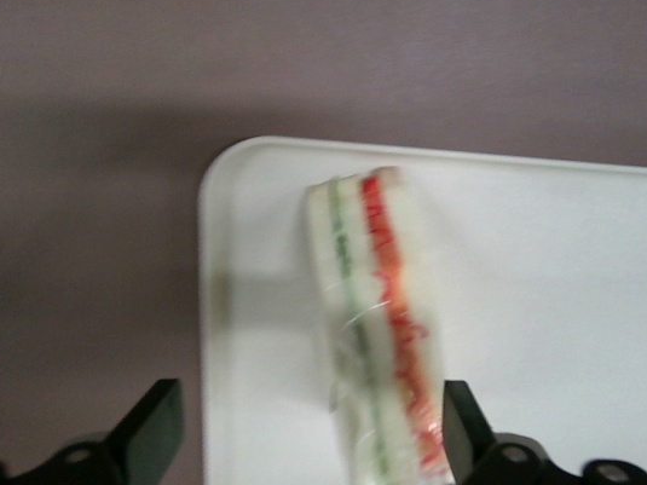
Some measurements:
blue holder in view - No.
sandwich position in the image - (379,348)
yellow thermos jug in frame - No.
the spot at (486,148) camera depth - 24.2 cm.
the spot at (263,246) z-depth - 25.1 cm.
